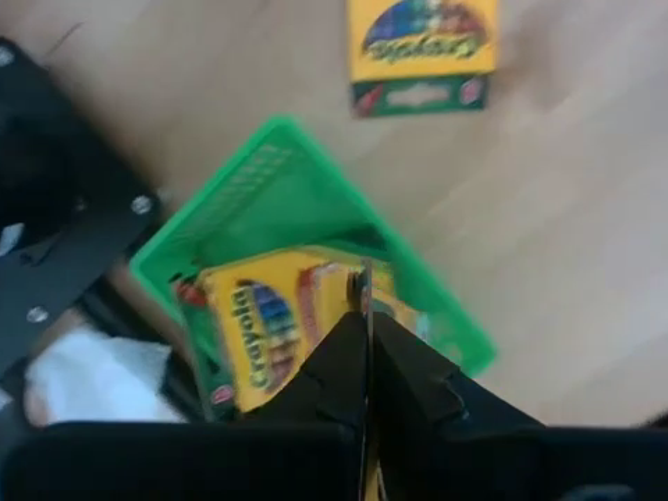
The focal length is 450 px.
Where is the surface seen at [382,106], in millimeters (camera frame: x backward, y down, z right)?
(-242, -77, 25)

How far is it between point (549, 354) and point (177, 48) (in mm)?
280

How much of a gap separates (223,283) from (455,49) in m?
0.16

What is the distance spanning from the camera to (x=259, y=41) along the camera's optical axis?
0.794 feet

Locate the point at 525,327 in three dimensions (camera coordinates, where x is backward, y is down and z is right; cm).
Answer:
(-27.0, 4.6, 11.4)

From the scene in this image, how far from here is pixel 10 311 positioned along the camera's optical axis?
27.8 centimetres

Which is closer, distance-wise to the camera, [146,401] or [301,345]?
[301,345]

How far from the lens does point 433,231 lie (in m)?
0.26

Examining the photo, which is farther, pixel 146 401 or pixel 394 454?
pixel 146 401

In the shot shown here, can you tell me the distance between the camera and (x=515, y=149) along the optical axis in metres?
0.24

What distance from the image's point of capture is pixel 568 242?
254mm

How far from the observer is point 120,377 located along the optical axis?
11.65 inches

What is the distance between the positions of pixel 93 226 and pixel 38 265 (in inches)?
1.83

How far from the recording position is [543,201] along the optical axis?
0.817 feet

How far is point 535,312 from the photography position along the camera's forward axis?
26.7 centimetres

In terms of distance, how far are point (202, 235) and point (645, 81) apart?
0.24 meters

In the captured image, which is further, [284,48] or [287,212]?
[287,212]

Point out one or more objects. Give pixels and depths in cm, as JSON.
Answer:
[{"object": "green basket", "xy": [274, 166], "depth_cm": 24.0}]
